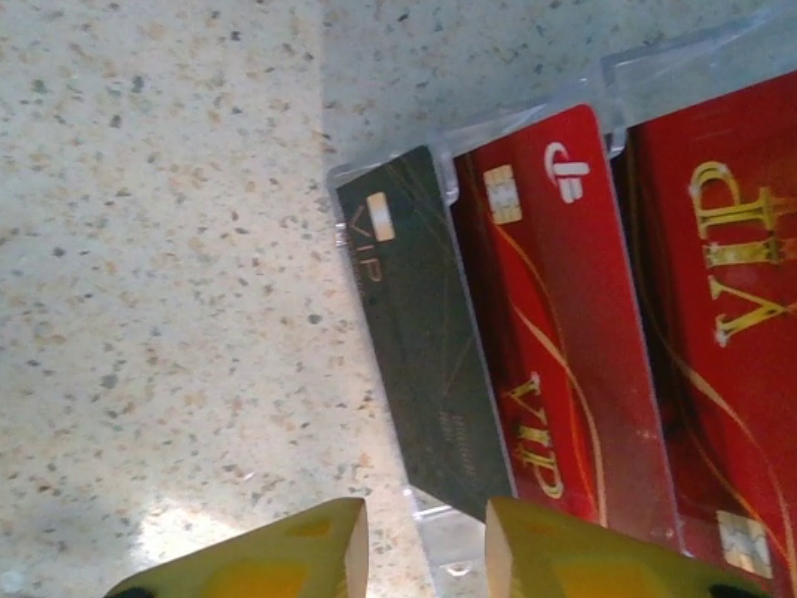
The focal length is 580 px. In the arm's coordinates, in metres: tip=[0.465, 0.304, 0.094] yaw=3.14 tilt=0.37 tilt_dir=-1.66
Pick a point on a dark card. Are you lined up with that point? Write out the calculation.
Dark card: pixel (424, 380)
Spot straight below the gripper: (419, 428)
Offset right in the image ≈ 0.001 m
Offset up in the image ≈ 0.014 m
Image right, in the arm's axes = (cos(yaw), sin(yaw)) = (cos(3.14), sin(3.14)) = (-1.000, 0.002)
Image up, in the arm's axes = (-sin(yaw), cos(yaw)) = (-0.002, -1.000)
Move = offset right × image right + offset up × image up = 0.001 × (-1.000, 0.002) + 0.014 × (-0.002, -1.000) = (-0.001, -0.014) m
New position = tip + move = (0.465, 0.304) + (-0.001, -0.014) = (0.464, 0.290) m
Length of the move = √((-0.001)² + (-0.014)²) = 0.014 m
Lined up (within 0.02 m)? 0.014 < 0.02, so yes
